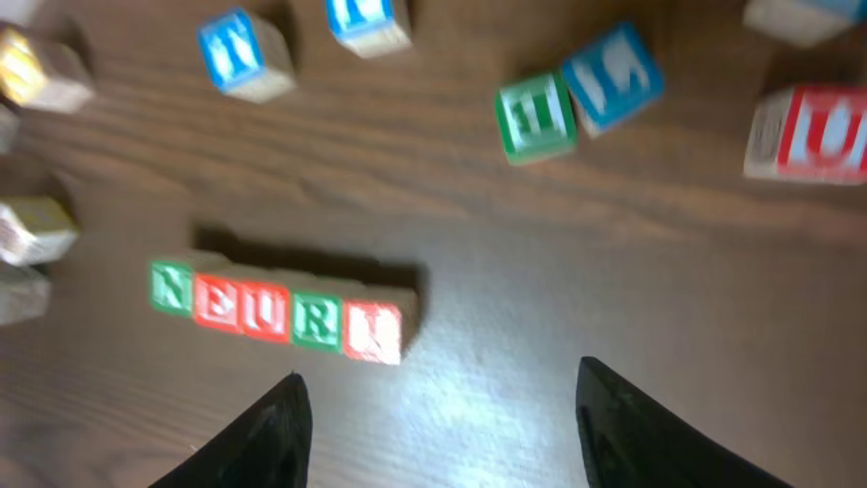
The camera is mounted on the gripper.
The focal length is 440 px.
In gripper coordinates, the offset from the fingertips to the green-edged cube located at (534, 106) is 44 mm to the right, 46 mm up and 120 mm forward.
